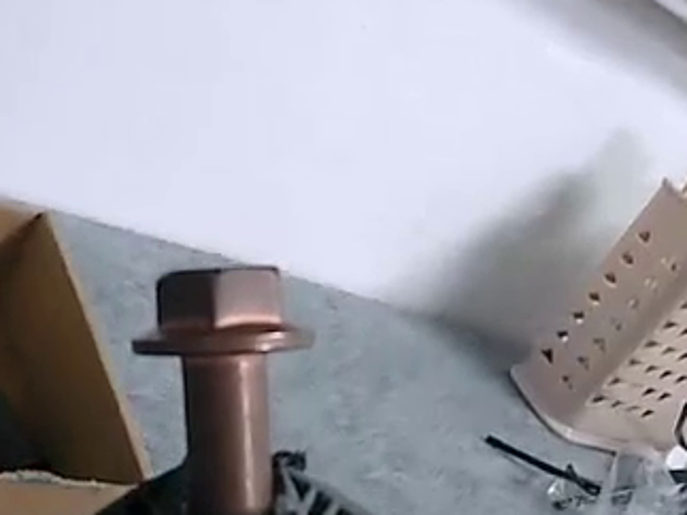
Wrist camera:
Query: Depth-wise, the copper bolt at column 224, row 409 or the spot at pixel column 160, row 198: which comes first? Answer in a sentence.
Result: The closer one is the copper bolt at column 224, row 409.
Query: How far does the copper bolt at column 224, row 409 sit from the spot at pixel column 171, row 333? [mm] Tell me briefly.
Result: Looks like 11 mm.
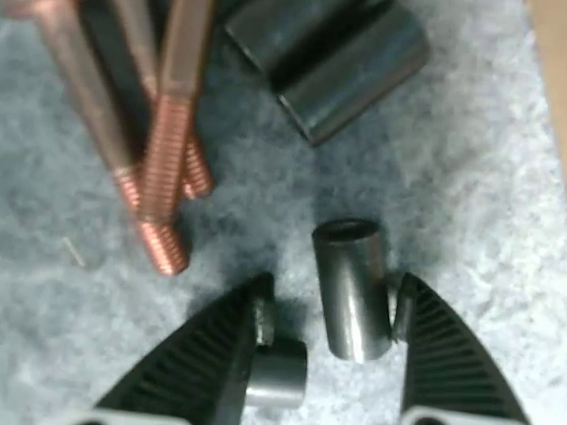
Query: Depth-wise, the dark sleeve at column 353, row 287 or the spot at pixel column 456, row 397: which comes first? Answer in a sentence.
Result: The closer one is the spot at pixel column 456, row 397.
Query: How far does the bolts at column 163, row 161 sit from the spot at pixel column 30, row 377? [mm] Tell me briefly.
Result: Looks like 75 mm.
